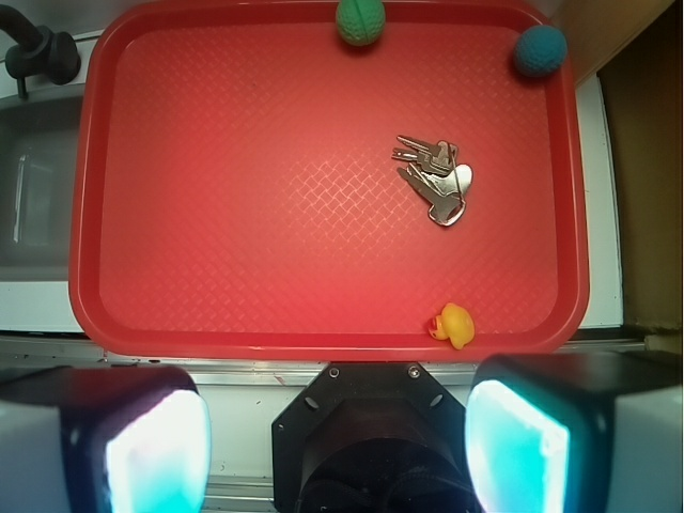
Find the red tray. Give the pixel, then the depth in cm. (x=91, y=214), 26.9 cm
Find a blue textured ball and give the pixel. (x=540, y=50)
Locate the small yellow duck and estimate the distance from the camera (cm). (x=454, y=324), 24.8 cm
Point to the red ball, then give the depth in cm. Not in view.
